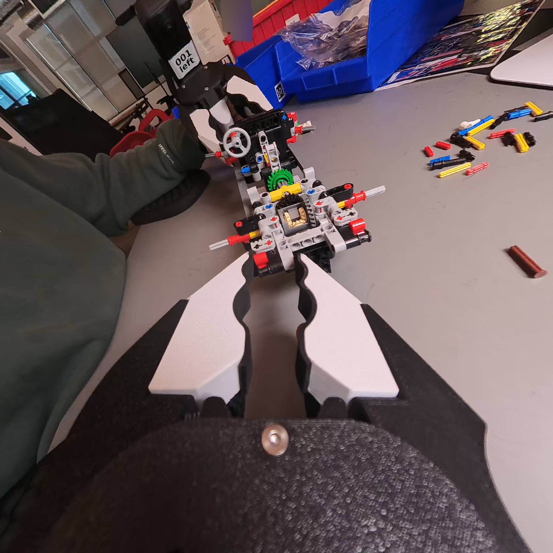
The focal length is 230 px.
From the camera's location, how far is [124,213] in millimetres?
452

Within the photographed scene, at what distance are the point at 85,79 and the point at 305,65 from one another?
7.061 metres

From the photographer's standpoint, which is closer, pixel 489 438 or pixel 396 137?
pixel 489 438

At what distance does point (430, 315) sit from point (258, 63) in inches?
21.29

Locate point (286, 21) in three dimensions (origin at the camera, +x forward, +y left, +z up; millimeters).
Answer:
(640, -27, 703)

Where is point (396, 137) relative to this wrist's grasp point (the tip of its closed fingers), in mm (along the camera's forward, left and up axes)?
(124, -143, 151)

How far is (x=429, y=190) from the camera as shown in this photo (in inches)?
8.15

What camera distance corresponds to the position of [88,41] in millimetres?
4524

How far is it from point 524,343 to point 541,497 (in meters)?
0.064

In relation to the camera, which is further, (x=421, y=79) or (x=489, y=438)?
(x=421, y=79)

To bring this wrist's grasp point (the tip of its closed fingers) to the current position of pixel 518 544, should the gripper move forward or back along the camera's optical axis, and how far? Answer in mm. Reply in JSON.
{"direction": "back", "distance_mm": 113}

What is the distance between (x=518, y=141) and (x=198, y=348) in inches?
11.43

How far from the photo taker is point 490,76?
263mm

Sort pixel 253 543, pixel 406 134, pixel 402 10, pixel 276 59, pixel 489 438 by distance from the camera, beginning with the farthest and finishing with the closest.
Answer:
pixel 276 59 → pixel 402 10 → pixel 406 134 → pixel 489 438 → pixel 253 543

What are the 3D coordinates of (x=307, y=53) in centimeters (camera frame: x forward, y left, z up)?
(41.0, -5.5, 39.4)

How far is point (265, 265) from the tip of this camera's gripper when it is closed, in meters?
0.011

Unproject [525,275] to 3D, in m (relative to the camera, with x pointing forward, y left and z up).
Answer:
(0.138, -0.148, 0.001)

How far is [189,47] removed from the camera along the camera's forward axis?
0.294 m

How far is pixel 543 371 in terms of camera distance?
0.111 m

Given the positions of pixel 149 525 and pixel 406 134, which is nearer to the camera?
pixel 149 525

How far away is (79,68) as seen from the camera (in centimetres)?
476.2

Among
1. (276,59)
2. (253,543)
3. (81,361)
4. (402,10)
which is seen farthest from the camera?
(276,59)

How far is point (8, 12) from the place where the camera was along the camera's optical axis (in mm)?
3924

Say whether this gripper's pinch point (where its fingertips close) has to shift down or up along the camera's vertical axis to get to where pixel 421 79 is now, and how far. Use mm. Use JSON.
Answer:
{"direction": "up", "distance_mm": 272}

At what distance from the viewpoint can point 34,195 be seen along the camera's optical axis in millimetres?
299

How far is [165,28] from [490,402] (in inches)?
17.13

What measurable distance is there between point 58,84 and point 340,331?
7729 millimetres
